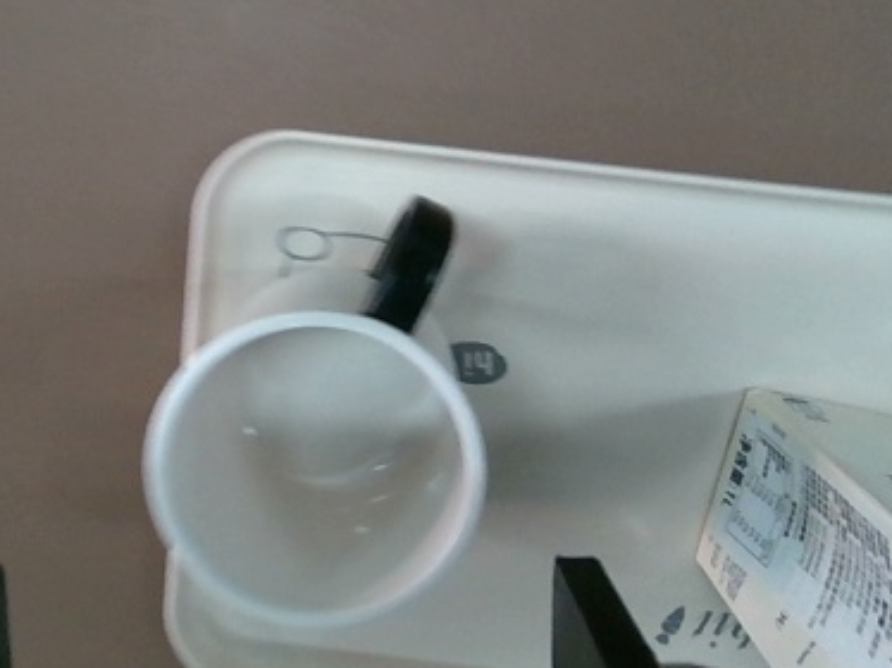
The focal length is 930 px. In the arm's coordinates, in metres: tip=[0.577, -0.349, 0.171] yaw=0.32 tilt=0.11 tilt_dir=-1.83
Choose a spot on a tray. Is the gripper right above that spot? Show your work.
Tray: pixel (614, 304)
Going straight down, the gripper lands at: (344, 314)
Gap right in the picture ~ 0.097 m
Gap up in the picture ~ 0.004 m
Picture right, in the arm's axes = (cos(yaw), sin(yaw)) = (cos(0.32), sin(0.32)) = (0.949, 0.315)
Picture up, in the arm's axes = (-sin(yaw), cos(yaw)) = (-0.315, 0.949)
Move = gap right * picture right + gap up * picture up = 0.097 * (0.949, 0.315) + 0.004 * (-0.315, 0.949) = (0.091, 0.034) m
Goal = tip + move = (0.577, -0.349) + (0.091, 0.034) = (0.668, -0.315) m
Distance to move = sqrt(0.091**2 + 0.034**2) = 0.097 m
Lined up (within 0.02 m)? 0.097 >= 0.02, so no
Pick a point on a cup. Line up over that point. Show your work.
Cup: pixel (313, 466)
Going straight down, the gripper lands at: (344, 314)
Gap right in the picture ~ -0.013 m
Gap up in the picture ~ -0.059 m
Picture right, in the arm's axes = (cos(yaw), sin(yaw)) = (cos(0.32), sin(0.32)) = (0.949, 0.315)
Picture up, in the arm's axes = (-sin(yaw), cos(yaw)) = (-0.315, 0.949)
Move = gap right * picture right + gap up * picture up = -0.013 * (0.949, 0.315) + (-0.059) * (-0.315, 0.949) = (0.006, -0.060) m
Goal = tip + move = (0.577, -0.349) + (0.006, -0.060) = (0.583, -0.409) m
Distance to move = sqrt(0.006**2 + (-0.060)**2) = 0.060 m
Lined up before moving (within 0.02 m)? 0.060 >= 0.02, so no
